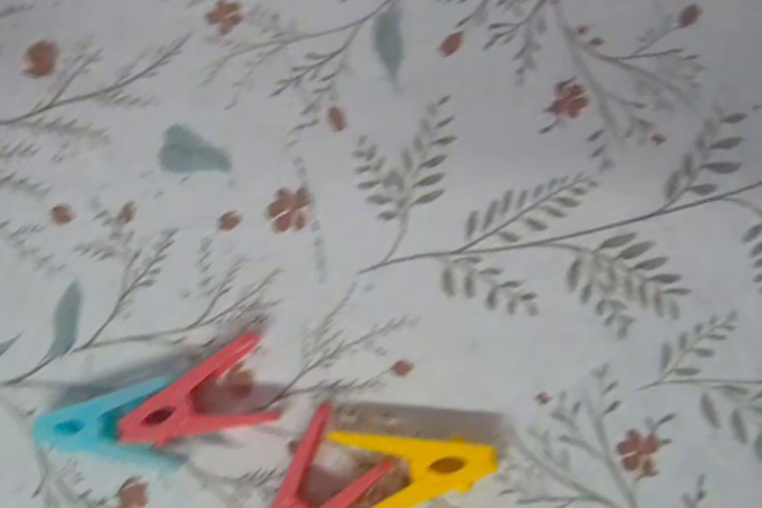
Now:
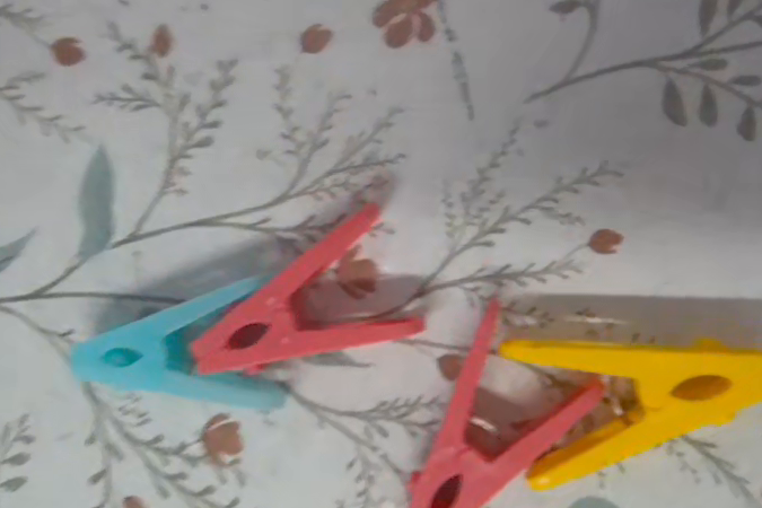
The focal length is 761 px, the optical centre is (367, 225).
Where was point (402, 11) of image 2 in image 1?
[286, 209]
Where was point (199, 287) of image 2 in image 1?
[130, 381]
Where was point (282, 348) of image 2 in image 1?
[182, 427]
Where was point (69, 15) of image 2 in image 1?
[66, 190]
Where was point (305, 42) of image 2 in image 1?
[222, 222]
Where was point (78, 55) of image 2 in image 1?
[68, 217]
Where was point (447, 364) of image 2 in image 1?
[293, 445]
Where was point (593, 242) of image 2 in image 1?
[394, 368]
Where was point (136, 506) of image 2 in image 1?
out of view
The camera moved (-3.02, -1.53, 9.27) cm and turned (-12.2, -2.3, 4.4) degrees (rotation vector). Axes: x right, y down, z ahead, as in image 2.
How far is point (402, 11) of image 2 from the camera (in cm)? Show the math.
In image 1: (286, 209)
Lens distortion: small, but non-square pixels can throw off triangulation
Depth by eye ~ 18.5 cm
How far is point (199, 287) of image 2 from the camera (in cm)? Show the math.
In image 1: (130, 381)
Lens distortion: small, but non-square pixels can throw off triangulation
Depth by eye ~ 19.6 cm
